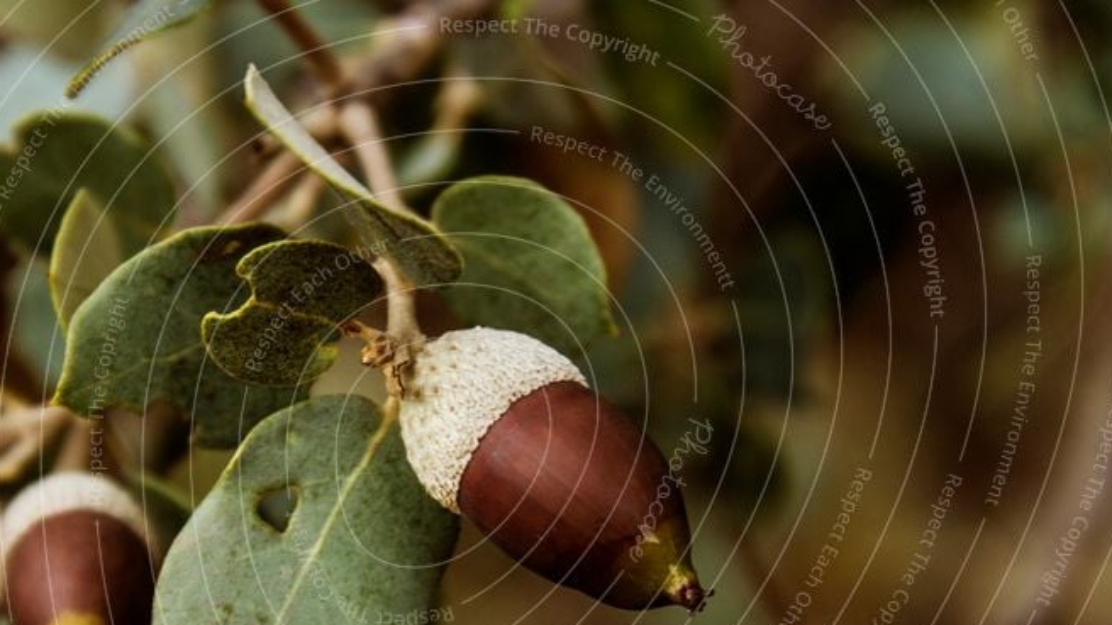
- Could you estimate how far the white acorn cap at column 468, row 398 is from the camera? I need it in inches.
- approximately 5.9 in
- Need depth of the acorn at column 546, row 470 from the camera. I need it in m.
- approximately 0.149 m
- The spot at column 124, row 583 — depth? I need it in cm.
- approximately 16.2 cm
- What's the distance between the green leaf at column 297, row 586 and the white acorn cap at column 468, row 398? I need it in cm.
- approximately 2.1 cm
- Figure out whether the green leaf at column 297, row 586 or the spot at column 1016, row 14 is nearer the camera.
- the green leaf at column 297, row 586
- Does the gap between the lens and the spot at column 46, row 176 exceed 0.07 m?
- yes
